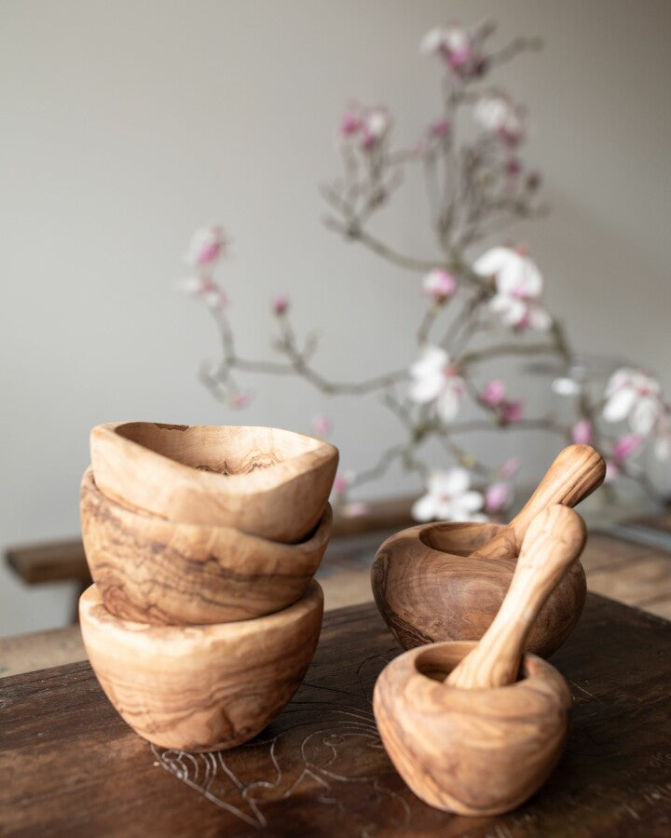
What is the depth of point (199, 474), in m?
0.479
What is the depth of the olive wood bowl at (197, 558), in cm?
48.1
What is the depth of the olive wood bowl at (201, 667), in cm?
50.0
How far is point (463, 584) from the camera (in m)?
0.596
